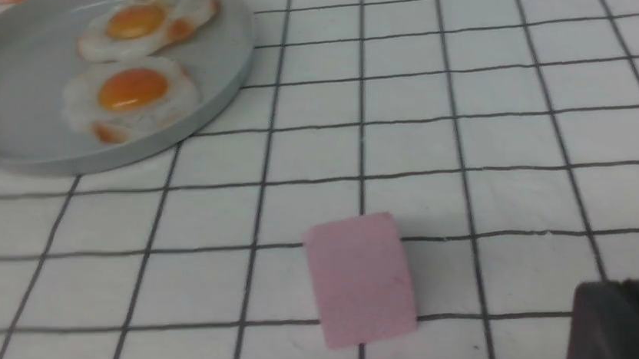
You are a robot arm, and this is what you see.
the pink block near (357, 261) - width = 0.034 metres.
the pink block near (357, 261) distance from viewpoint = 0.252 metres.
